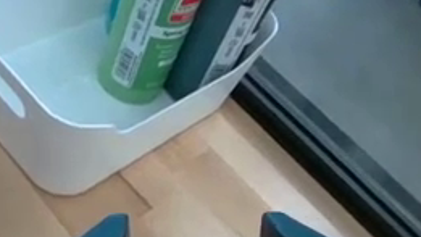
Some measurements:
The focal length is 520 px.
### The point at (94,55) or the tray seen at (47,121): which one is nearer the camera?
The tray seen at (47,121), I think.

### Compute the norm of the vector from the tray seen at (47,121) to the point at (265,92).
I'd say 20.7 cm.

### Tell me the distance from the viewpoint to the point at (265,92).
I'd estimate 42.6 cm.

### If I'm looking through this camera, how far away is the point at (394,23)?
Somewhere near 240.5 cm.

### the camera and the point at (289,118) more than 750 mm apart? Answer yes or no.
No

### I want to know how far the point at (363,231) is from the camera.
Roughly 39.4 cm from the viewpoint.

